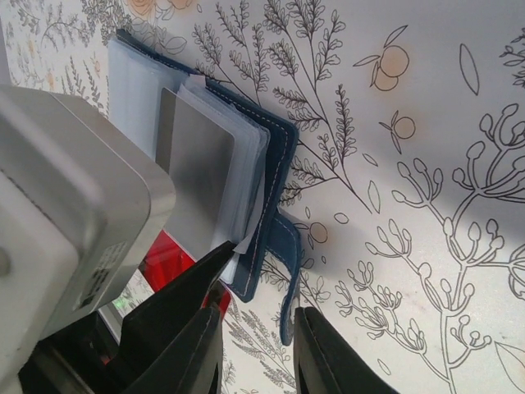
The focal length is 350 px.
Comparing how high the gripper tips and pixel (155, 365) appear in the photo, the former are higher.
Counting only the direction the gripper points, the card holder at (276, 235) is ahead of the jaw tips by 7 cm.
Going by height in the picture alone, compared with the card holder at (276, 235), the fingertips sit lower.
